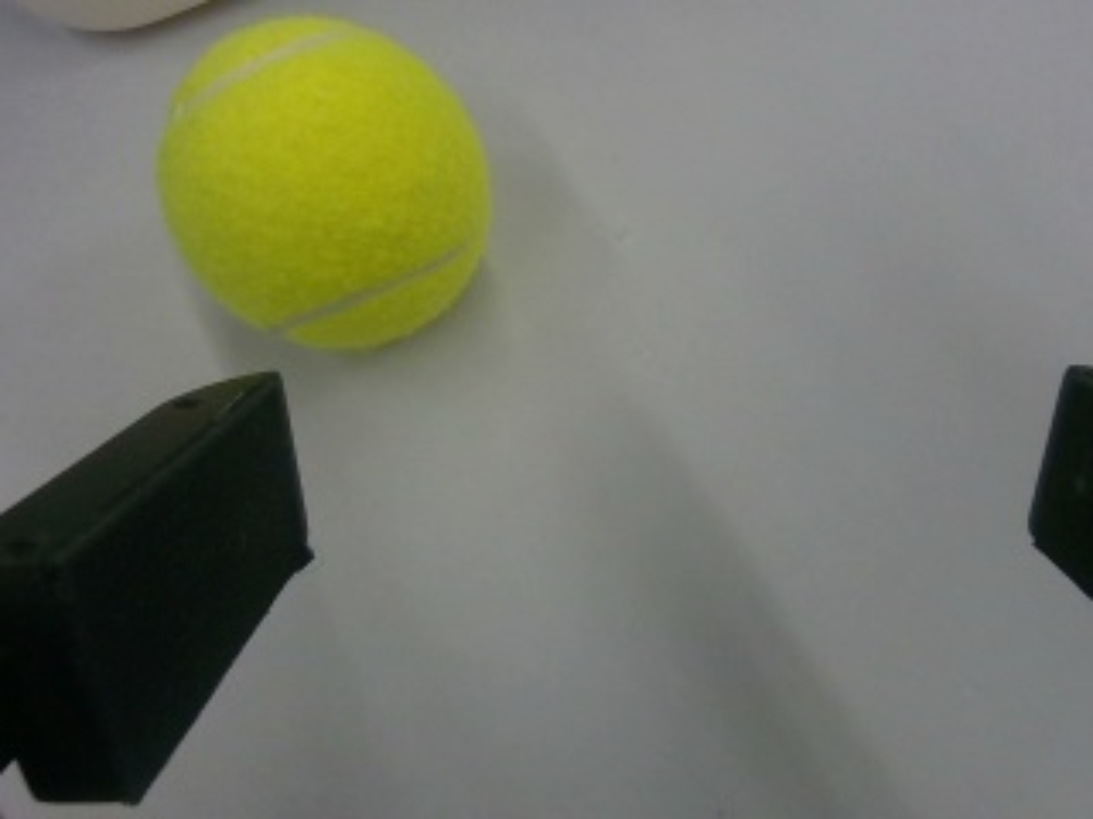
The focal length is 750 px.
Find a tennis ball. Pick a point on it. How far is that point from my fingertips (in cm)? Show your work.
Where the fingertips would meet: pixel (672, 452), depth ≈ 11.2 cm
Tennis ball: pixel (322, 179), depth ≈ 13.2 cm
Ahead = object depth − fingertip depth = 13.2 − 11.2 = 2.0 cm
Right of the fingertips ≈ -6.1 cm
Down from the fingertips ≈ -4.7 cm
Total distance = √(ahead² + right² + down²) = √(2.0² + (-6.1)² + (-4.7)²) = 8.0 cm
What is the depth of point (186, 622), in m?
0.068
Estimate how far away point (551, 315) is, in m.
0.189
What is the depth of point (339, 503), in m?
0.170
